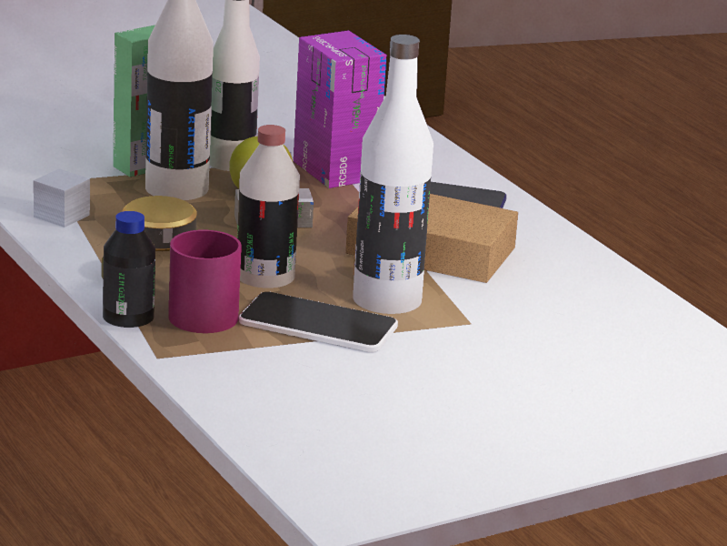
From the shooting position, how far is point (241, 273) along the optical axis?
8.610ft

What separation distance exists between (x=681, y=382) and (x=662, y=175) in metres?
2.48

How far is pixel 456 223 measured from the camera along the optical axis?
2.69 m

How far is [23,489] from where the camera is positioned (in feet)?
11.90

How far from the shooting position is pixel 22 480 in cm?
365.3

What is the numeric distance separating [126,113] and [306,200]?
0.26 m

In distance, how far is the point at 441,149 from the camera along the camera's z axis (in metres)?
3.01

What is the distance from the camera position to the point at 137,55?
2.81 meters

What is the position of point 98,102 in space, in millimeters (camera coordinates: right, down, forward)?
(-345, -222, 3092)

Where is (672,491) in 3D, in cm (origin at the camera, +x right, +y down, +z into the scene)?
(48.7, 34.4, 373.4)

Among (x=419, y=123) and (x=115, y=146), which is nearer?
(x=419, y=123)

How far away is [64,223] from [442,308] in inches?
18.07

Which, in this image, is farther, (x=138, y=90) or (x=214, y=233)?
(x=138, y=90)

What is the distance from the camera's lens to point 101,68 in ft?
10.51

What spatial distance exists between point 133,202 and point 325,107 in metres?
0.28

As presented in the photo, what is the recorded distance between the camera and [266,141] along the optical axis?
2.56 metres

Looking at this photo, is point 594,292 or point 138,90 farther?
point 138,90

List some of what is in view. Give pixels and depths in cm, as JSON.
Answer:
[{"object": "box", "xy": [335, 104], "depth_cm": 283.2}, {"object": "block", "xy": [61, 197], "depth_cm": 271.8}]
